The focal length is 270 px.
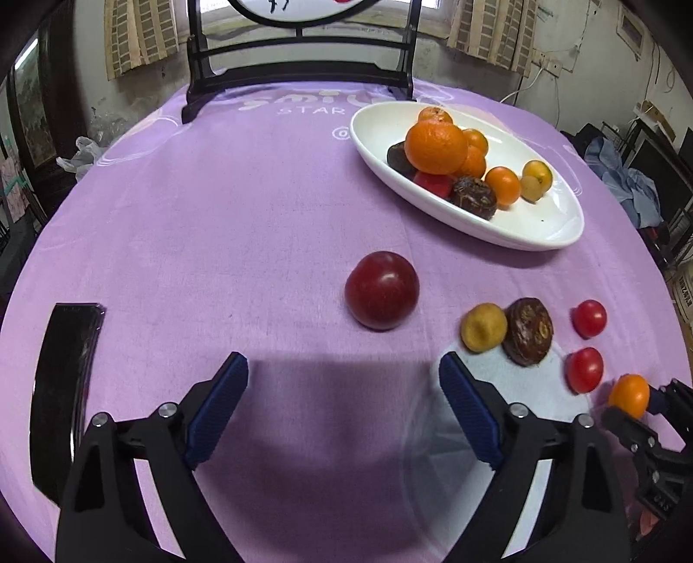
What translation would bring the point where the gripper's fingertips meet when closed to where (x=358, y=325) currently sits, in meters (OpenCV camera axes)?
(0.009, -0.014, 0.012)

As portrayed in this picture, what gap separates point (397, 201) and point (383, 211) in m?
0.018

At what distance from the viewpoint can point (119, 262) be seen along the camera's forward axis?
15.1 cm

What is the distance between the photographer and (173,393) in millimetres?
112

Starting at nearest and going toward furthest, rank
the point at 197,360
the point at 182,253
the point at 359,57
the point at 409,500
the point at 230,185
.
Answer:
1. the point at 409,500
2. the point at 197,360
3. the point at 182,253
4. the point at 230,185
5. the point at 359,57

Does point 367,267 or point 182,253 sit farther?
point 182,253

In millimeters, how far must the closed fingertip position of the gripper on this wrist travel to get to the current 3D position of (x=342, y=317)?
22

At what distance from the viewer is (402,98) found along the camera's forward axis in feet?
1.076

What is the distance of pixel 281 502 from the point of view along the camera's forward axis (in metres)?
0.090

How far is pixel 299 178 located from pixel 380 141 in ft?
0.322

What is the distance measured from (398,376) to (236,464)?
0.304 ft

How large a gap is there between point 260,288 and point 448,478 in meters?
0.146

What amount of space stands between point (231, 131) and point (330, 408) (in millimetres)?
303

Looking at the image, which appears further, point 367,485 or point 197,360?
point 197,360

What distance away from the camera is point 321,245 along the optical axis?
170 millimetres

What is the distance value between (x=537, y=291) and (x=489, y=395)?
5.28 inches

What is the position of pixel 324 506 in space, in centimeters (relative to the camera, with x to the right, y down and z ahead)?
(-0.8, 10.1, 9.0)

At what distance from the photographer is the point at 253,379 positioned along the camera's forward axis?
0.122 m

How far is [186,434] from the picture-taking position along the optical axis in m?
0.061

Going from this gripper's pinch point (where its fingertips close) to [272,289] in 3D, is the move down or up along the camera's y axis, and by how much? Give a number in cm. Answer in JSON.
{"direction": "up", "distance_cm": 3.3}

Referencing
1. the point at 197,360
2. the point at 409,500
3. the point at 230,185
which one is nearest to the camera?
the point at 409,500

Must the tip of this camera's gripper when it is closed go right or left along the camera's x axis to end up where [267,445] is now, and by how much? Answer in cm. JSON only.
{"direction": "left", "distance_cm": 3.5}

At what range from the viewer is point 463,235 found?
0.186 meters

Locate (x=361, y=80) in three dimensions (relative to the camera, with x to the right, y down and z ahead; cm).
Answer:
(3.0, -32.7, 33.3)

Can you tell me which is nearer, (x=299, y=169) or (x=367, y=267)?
(x=367, y=267)

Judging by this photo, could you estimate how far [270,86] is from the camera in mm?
349

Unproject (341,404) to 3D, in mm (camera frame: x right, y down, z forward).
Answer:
(0, 57, 119)
